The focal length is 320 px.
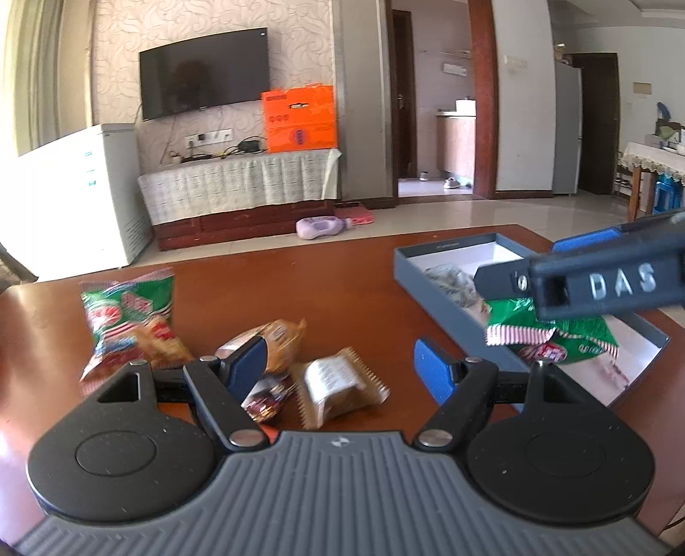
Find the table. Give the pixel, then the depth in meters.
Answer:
(351, 274), 0.432 meters

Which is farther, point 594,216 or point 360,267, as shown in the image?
point 594,216

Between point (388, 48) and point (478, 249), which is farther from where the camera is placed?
point (388, 48)

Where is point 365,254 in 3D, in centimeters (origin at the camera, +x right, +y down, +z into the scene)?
(3.5, -2.2, 49.1)

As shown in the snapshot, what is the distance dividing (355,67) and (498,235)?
206.9cm

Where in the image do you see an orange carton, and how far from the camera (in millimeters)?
(300,118), 1675 millimeters

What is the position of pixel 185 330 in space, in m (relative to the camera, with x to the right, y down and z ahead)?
(-0.178, 0.071, 0.324)

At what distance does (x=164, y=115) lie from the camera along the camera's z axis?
177.0 centimetres

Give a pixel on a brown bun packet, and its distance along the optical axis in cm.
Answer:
(283, 338), 24.9 cm

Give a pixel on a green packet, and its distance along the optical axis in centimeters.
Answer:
(565, 336), 18.9 centimeters

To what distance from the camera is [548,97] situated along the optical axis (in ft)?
7.66

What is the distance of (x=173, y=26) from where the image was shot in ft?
5.05

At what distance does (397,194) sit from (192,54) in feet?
6.19

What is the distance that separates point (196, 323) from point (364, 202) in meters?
2.16

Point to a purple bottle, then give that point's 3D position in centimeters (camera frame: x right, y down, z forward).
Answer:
[319, 227], at (-13.4, -24.0, 184.3)

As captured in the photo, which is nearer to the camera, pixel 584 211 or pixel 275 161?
pixel 275 161

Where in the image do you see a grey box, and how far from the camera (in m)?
[445,308], 0.295 m

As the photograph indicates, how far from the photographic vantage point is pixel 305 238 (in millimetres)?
1868

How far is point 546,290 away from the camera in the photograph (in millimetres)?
100

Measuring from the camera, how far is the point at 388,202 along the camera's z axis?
95.58 inches

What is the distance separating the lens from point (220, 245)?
6.149 feet

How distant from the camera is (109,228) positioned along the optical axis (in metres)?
1.48

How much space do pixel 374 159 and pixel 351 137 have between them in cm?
24.5
